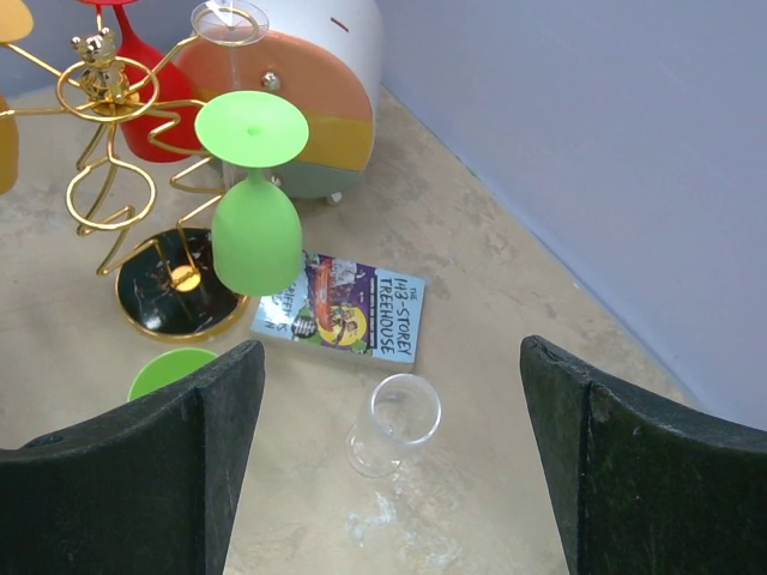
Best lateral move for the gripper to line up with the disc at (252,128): left.
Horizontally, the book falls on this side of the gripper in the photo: left
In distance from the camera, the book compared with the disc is farther.
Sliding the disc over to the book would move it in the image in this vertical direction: down.
